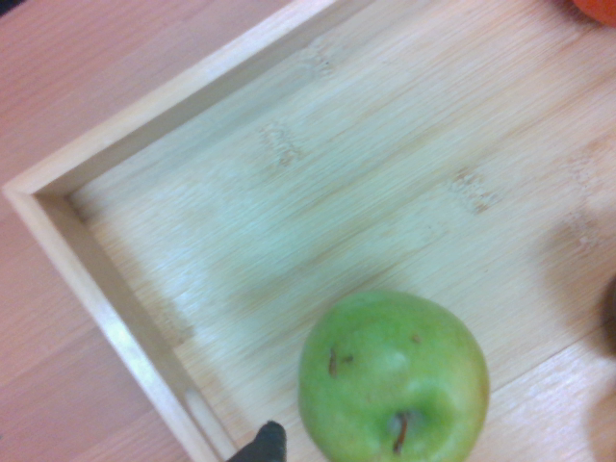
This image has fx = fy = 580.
> is the apple at (394, 376) further away than 0.1 m from cam
(Y/N)
Y
> camera distance: point (347, 195) less than point (455, 423)? (Y/N)
N
> Estimate the camera's range to the tray at (261, 221). I need it in m.
0.234
> What's the camera's distance to point (245, 334)? I need it in m.
0.236
